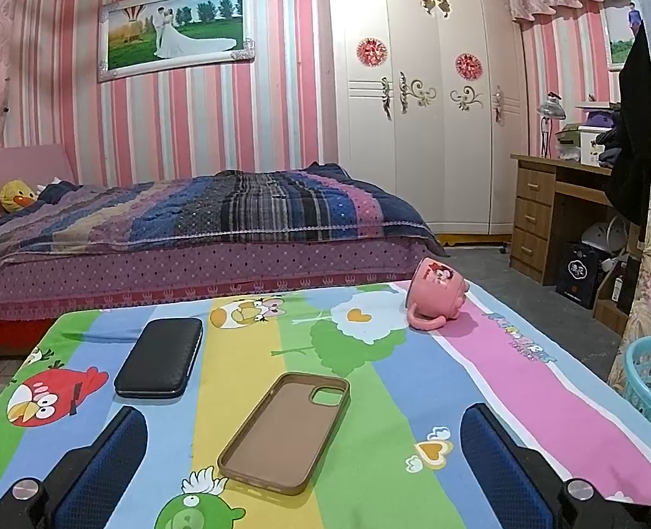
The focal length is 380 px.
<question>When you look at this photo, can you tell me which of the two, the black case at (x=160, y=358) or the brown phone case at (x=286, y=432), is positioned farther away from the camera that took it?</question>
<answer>The black case.</answer>
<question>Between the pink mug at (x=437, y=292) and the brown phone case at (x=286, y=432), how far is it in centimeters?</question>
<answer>Around 27.8 cm.</answer>
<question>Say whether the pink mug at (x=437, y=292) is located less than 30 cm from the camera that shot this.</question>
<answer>no</answer>
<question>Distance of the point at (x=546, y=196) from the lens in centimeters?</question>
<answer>The point at (x=546, y=196) sits about 193.5 cm away.</answer>
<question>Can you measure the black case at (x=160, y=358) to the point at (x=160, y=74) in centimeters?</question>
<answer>Just about 305.7 cm.</answer>
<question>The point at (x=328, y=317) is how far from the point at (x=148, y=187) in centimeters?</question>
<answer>They're about 224.9 cm apart.</answer>
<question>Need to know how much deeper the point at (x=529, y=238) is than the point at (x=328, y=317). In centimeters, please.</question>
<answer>About 161.3 cm further away.</answer>
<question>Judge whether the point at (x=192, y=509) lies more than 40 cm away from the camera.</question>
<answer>no</answer>
